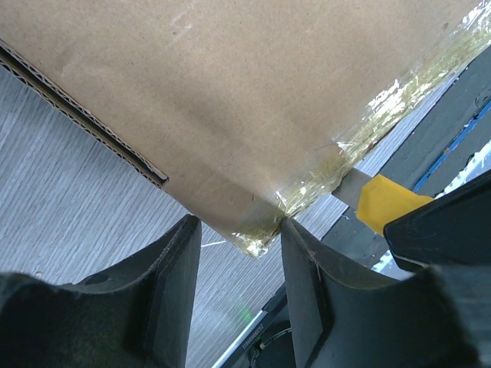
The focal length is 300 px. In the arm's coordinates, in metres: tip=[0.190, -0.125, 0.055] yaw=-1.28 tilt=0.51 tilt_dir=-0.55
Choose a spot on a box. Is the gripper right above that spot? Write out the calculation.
Box: pixel (244, 105)
Where the gripper would land: (239, 222)
Offset right in the image ≈ -0.003 m
Offset up in the image ≈ 0.063 m
Image right, in the arm's axes = (cos(yaw), sin(yaw)) = (cos(-1.28), sin(-1.28)) = (0.287, -0.958)
Image up, in the arm's axes = (-sin(yaw), cos(yaw)) = (0.958, 0.287)
Move = offset right × image right + offset up × image up = -0.003 × (0.287, -0.958) + 0.063 × (0.958, 0.287) = (0.059, 0.021) m
New position = tip + move = (0.190, -0.125) + (0.059, 0.021) = (0.249, -0.104) m
Distance to move = √(0.059² + 0.021²) = 0.063 m
Lined up (within 0.02 m)? 0.063 ≥ 0.02, so no
